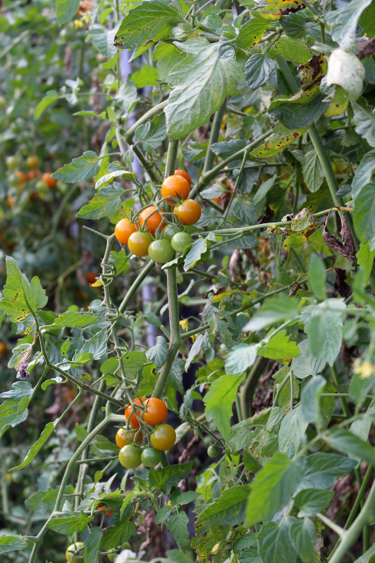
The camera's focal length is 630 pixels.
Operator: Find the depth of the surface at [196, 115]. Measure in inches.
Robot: 26.4 inches
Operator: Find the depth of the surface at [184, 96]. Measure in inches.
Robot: 26.7 inches
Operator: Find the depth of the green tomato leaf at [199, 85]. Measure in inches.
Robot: 26.9 inches
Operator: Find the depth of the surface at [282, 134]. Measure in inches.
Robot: 30.7 inches
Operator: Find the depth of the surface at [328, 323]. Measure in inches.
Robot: 22.4 inches
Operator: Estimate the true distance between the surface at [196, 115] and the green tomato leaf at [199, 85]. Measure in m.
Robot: 0.037 metres
